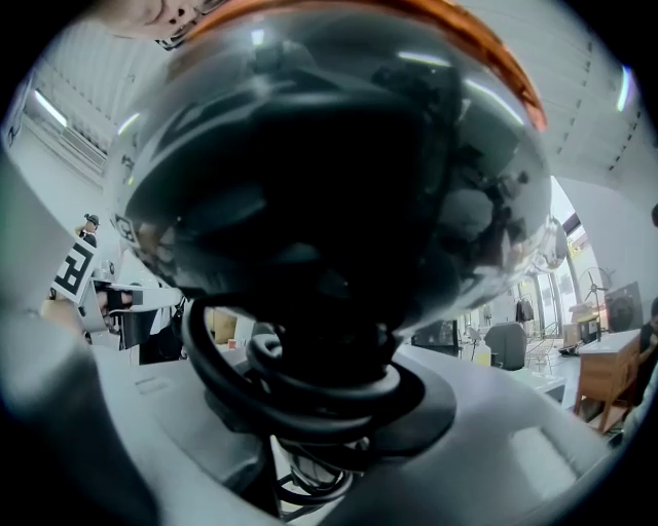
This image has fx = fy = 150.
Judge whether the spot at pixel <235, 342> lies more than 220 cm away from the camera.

no

